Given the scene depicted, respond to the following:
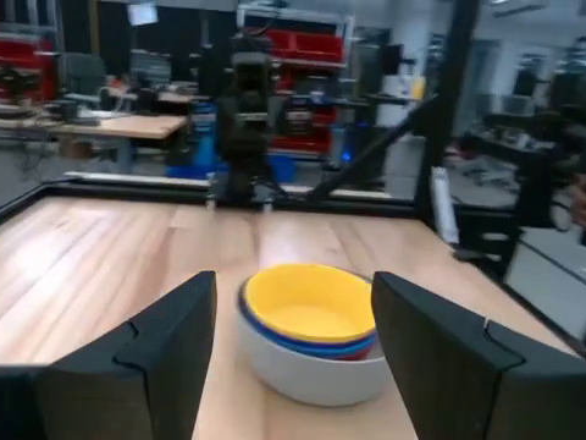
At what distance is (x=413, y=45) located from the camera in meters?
4.231

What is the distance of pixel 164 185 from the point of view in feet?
2.636

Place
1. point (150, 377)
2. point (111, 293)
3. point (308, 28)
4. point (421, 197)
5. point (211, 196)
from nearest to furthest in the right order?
point (150, 377) < point (111, 293) < point (211, 196) < point (421, 197) < point (308, 28)

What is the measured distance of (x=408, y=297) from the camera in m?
0.088

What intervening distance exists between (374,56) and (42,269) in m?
4.167

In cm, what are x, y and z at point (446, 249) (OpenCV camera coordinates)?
(25.8, 5.1, 69.0)

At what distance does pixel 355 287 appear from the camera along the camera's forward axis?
37.7cm

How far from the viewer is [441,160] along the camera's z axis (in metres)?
0.779

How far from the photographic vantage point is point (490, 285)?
581 mm

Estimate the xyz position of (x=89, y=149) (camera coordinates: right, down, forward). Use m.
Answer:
(-1.700, -0.587, 3.170)

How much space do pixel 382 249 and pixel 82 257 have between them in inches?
17.83

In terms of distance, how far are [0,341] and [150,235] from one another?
0.930ft

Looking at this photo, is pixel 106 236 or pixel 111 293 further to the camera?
pixel 106 236

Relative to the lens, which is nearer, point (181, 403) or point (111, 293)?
point (181, 403)

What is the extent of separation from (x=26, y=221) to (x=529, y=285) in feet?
9.417

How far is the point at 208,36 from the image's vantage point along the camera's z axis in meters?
4.294

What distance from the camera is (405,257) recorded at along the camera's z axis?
64.0cm

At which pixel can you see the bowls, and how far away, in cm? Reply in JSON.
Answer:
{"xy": [293, 345], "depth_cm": 29.6}
